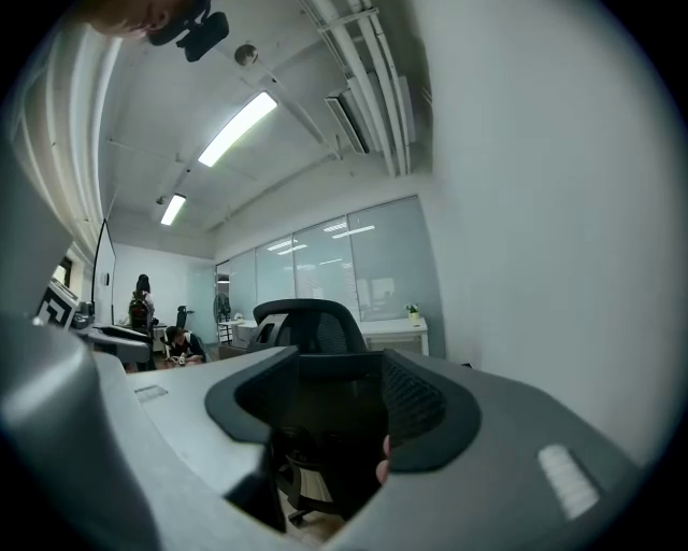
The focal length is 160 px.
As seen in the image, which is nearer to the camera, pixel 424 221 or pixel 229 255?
pixel 424 221

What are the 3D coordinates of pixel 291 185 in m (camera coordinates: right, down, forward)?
(-0.987, -1.690, 2.934)

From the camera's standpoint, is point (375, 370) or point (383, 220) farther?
point (383, 220)

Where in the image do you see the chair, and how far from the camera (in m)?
(313,324), 0.362 m

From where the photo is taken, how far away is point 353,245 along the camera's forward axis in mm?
2295

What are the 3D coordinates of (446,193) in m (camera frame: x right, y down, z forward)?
(1.173, -0.872, 1.538)

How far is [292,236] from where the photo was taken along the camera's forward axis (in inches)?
109.80

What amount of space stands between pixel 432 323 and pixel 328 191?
249.7 centimetres

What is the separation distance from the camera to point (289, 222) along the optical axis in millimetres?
2845

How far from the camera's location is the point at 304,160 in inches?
91.17

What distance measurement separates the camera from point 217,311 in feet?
10.366

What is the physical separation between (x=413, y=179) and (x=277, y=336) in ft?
8.140

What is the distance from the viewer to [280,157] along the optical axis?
220.0 centimetres

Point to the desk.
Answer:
[392, 324]

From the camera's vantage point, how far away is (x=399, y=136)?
1403 millimetres

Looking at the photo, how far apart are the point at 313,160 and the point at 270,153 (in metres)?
0.687

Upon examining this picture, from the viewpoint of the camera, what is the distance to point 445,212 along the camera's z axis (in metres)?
1.776

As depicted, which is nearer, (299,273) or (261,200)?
(299,273)

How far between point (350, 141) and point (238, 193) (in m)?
2.492
